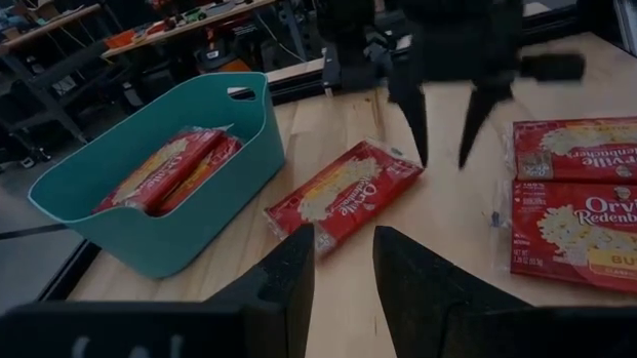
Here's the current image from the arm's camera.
<question>I'm trying to figure out how much farther back the surface at (28, 22) is than the surface at (282, 91). Any idea? Reply in plain English.</question>
<answer>Measured from the camera, the surface at (28, 22) sits behind the surface at (282, 91) by 2.455 meters.</answer>
<question>Is the surface at (166, 16) or the surface at (305, 96) the nearer one? Reply in plain English.</question>
<answer>Of the surface at (166, 16) and the surface at (305, 96), the lower depth value goes to the surface at (305, 96).</answer>
<question>Checking: how far is the surface at (74, 160) from my camera right now? Reply in plain English.</question>
<answer>The depth of the surface at (74, 160) is 0.398 meters.</answer>
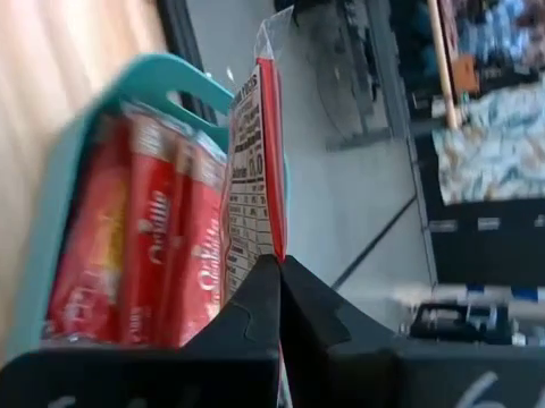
<question>I'm trying to figure out how much farther back the surface at (409, 207) is than the surface at (367, 217). Any idea? Reply in plain English.</question>
<answer>Measured from the camera, the surface at (409, 207) sits behind the surface at (367, 217) by 1.130 meters.</answer>
<question>Is the surface at (460, 248) or the surface at (471, 320) the nearer one? Reply in plain English.</question>
<answer>Of the surface at (460, 248) and the surface at (471, 320), the lower depth value goes to the surface at (471, 320).</answer>
<question>Checking: how far is the surface at (50, 220) from my camera right now? Reply in plain English.</question>
<answer>The depth of the surface at (50, 220) is 0.228 meters.</answer>
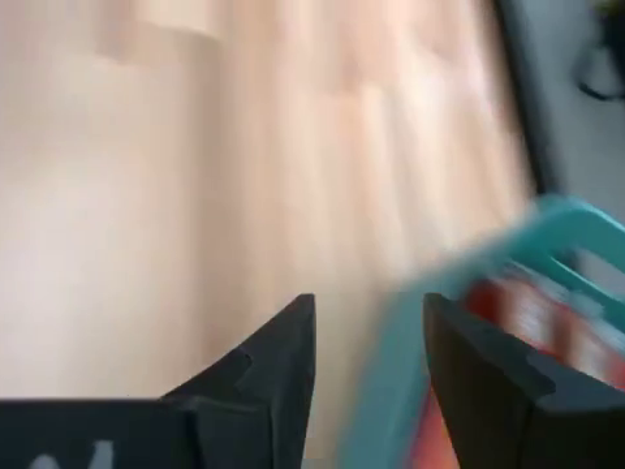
<question>I'm trying to figure out how much farther back the surface at (225, 25) is than the surface at (97, 211). Any idea? Reply in plain English.</question>
<answer>Measured from the camera, the surface at (225, 25) sits behind the surface at (97, 211) by 0.052 meters.</answer>
<question>Is the surface at (548, 431) or the surface at (128, 37) the nearer one? Reply in plain English.</question>
<answer>Of the surface at (548, 431) and the surface at (128, 37), the lower depth value goes to the surface at (548, 431).</answer>
<question>Checking: how far is the surface at (580, 263) from my camera right now? Reply in plain English.</question>
<answer>The depth of the surface at (580, 263) is 0.224 meters.</answer>
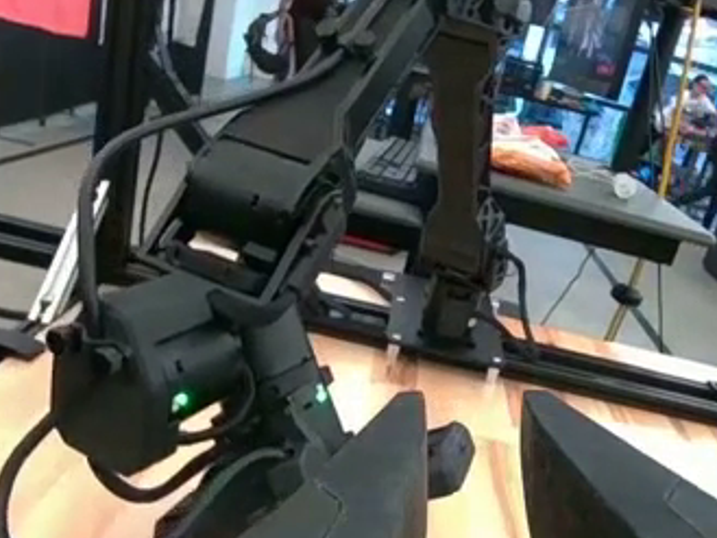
<question>I'm trying to figure out how much farther back the surface at (683, 319) is than the surface at (702, 428). Any idea? Reply in plain English.</question>
<answer>Measured from the camera, the surface at (683, 319) sits behind the surface at (702, 428) by 3.041 meters.</answer>
<question>Is the surface at (105, 362) or the surface at (393, 386) the nearer one? Reply in plain English.</question>
<answer>Of the surface at (105, 362) and the surface at (393, 386), the lower depth value goes to the surface at (105, 362).</answer>
<question>Checking: how far is the surface at (683, 434) from my camera right now? Reply in plain English.</question>
<answer>The depth of the surface at (683, 434) is 0.704 meters.</answer>
